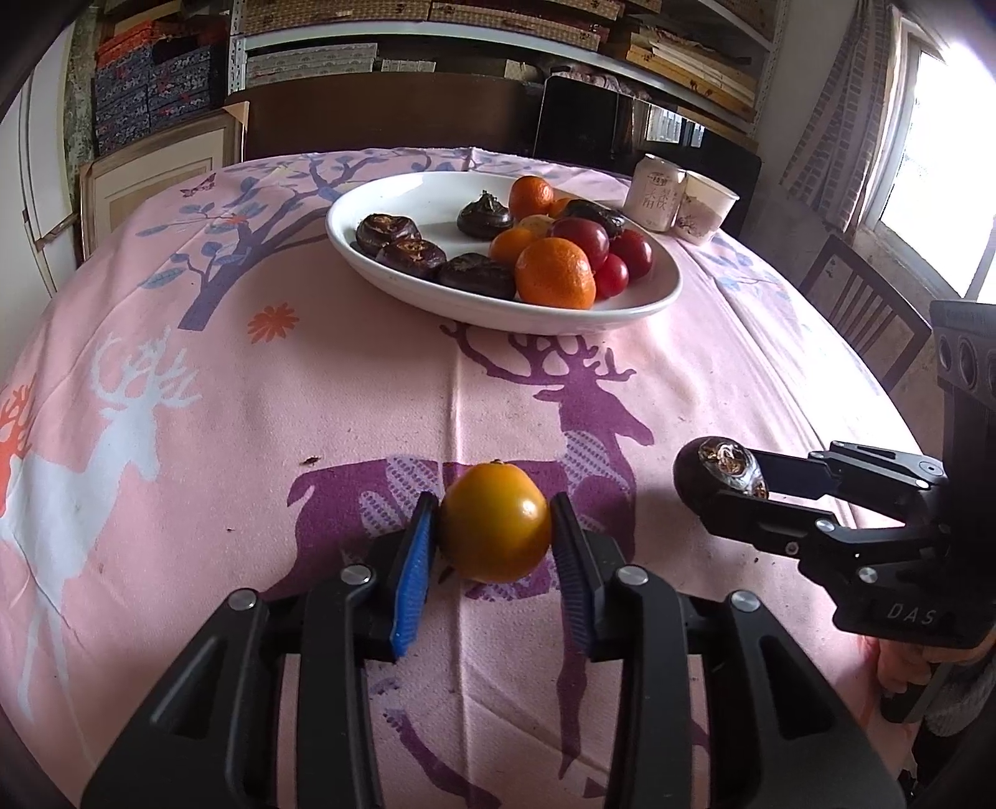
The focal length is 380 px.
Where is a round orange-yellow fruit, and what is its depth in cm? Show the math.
Pixel: (495, 529)
Edges: (439, 524), (551, 520)
Size in pixels = √((551 − 439)² + (524 − 520)²) = 112 px
Real size ≈ 3.3 cm
Depth = focal length × real size / size in pixels = 380 × 3.3 / 112 = 11.2 cm
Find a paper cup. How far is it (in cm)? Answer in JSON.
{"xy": [707, 209], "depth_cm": 36.1}
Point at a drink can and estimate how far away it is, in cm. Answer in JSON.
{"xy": [660, 200], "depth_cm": 36.9}
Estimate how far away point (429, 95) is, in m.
0.808
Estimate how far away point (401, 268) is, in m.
0.193
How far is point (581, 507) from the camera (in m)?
0.149
